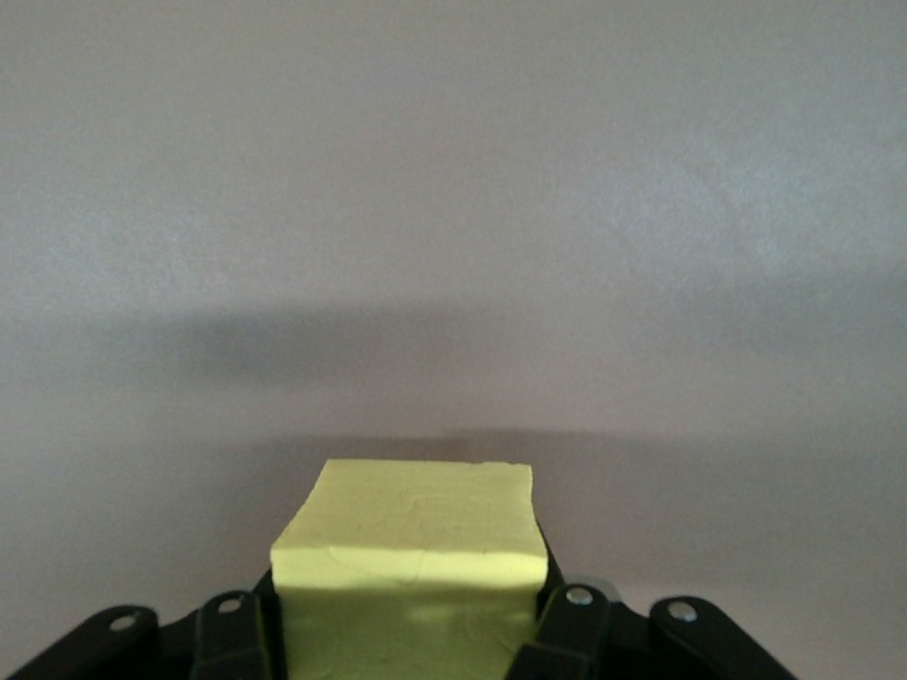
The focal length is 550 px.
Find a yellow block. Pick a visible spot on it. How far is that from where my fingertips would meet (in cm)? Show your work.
Where the fingertips would meet: at (420, 541), depth ~ 16.4 cm
Yellow block: at (411, 563), depth ~ 10.8 cm
Forward = object depth - fingertip depth = 10.8 - 16.4 = -5.6 cm
Right of the fingertips ~ 0.2 cm
Down from the fingertips ~ -1.6 cm
Total distance = sqrt(forward**2 + right**2 + down**2) = sqrt((-5.6)**2 + 0.2**2 + (-1.6)**2) = 5.8 cm
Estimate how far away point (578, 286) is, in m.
0.213
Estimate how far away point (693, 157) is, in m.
0.205
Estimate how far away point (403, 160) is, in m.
0.212
